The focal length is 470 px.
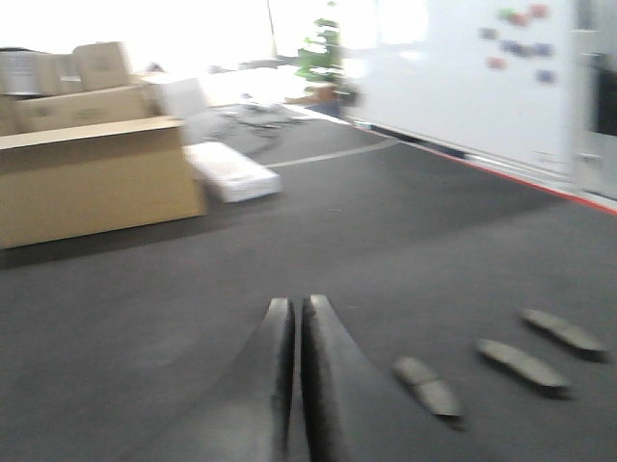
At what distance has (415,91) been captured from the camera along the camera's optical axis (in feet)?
5.26

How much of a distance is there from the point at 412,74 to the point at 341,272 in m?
1.00

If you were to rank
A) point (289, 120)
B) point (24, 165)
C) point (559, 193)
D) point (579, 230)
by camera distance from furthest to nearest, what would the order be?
point (289, 120)
point (559, 193)
point (24, 165)
point (579, 230)

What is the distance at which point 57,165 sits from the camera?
1.03m

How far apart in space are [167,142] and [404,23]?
0.93 metres

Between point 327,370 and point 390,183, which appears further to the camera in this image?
point 390,183

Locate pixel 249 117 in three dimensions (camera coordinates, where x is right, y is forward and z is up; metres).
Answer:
(-0.250, 2.435, 0.480)

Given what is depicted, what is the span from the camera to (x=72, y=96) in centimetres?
102.5

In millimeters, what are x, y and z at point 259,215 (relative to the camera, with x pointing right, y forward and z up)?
(-90, 1124, -8)

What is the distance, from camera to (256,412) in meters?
0.07

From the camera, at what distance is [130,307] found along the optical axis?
0.78 meters

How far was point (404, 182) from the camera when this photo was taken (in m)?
1.25

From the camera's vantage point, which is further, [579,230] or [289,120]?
[289,120]

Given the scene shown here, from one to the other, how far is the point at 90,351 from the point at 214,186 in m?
0.69

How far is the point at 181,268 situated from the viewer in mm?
904

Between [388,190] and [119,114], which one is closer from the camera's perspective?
[119,114]

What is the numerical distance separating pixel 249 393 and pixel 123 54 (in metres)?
1.14

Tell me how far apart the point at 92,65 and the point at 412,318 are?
0.85 m

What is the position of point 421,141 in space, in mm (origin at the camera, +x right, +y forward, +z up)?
(420, 1625, 241)

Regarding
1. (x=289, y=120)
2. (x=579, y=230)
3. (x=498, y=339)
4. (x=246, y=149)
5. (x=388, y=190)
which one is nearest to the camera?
(x=498, y=339)

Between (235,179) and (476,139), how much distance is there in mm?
689

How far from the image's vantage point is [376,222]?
1.02 m

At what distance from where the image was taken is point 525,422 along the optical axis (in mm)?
493
